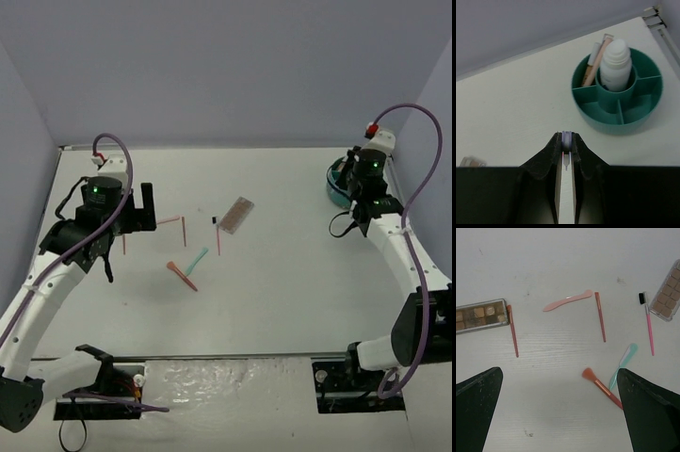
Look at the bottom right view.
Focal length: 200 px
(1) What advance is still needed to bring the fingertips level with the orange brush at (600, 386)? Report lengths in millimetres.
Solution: 103 mm
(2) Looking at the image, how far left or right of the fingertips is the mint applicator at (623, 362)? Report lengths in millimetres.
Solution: 117 mm to the right
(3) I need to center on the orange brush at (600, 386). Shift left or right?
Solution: Right
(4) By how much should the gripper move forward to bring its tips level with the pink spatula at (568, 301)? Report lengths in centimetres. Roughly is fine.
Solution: 24 cm
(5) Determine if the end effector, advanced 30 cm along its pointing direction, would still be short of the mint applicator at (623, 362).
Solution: No
